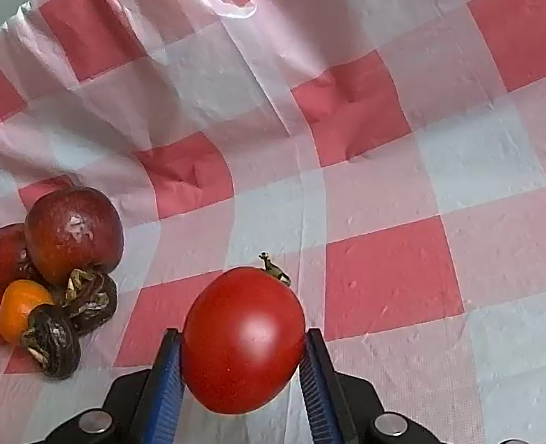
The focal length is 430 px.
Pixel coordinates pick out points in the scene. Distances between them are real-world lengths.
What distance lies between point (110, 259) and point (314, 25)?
0.189 meters

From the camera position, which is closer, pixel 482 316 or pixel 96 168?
pixel 482 316

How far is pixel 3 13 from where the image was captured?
0.752 metres

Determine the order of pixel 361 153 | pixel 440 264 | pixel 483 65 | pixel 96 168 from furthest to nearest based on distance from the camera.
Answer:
pixel 96 168 > pixel 361 153 > pixel 483 65 > pixel 440 264

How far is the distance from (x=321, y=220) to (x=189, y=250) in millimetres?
83

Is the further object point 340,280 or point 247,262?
point 247,262

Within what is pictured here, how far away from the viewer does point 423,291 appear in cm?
16.4

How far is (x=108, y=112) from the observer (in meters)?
0.243

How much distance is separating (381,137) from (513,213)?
8.9 cm

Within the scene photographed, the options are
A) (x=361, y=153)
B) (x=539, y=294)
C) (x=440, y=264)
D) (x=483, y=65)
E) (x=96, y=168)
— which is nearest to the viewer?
(x=539, y=294)

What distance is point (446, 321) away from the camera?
0.149m

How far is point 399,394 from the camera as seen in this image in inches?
5.37

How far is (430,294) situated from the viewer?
6.34 inches

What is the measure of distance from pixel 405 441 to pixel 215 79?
19.7 centimetres

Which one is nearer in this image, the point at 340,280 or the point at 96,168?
the point at 340,280

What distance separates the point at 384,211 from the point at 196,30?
130 mm

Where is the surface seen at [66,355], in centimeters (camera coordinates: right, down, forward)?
(-11.3, 7.3, 20.7)

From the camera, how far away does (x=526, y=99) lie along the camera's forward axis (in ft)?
0.615

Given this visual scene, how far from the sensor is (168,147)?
25.8 cm

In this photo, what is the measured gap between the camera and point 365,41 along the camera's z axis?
0.208 m

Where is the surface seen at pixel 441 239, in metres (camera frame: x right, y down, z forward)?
(0.074, 0.007, 0.179)

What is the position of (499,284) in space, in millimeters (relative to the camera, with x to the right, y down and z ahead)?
(89, 23, 149)

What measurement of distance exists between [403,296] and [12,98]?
0.268 m
